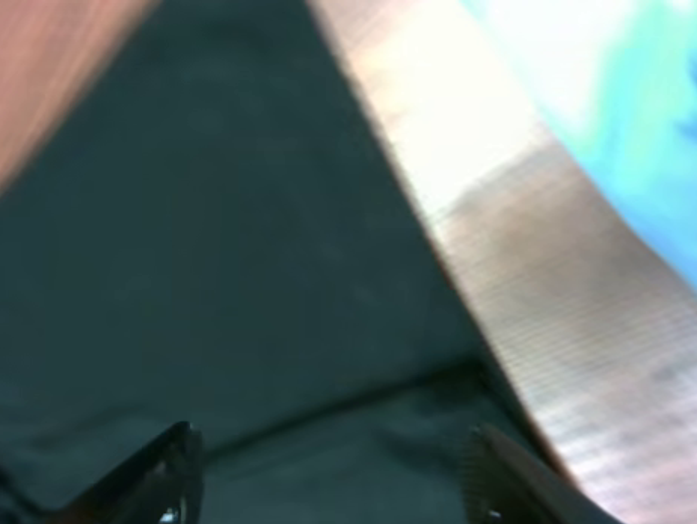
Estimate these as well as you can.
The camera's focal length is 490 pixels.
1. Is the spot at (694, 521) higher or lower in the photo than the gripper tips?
lower
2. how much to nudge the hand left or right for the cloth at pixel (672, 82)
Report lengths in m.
right by 0.093
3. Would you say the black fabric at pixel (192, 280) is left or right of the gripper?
left
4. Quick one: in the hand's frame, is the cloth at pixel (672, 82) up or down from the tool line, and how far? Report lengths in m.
up by 0.063
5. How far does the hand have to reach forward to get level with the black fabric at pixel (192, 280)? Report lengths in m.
0.165
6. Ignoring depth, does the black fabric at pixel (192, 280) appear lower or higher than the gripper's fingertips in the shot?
higher
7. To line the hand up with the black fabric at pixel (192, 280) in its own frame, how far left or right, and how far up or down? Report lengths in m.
left by 0.075; down by 0.043
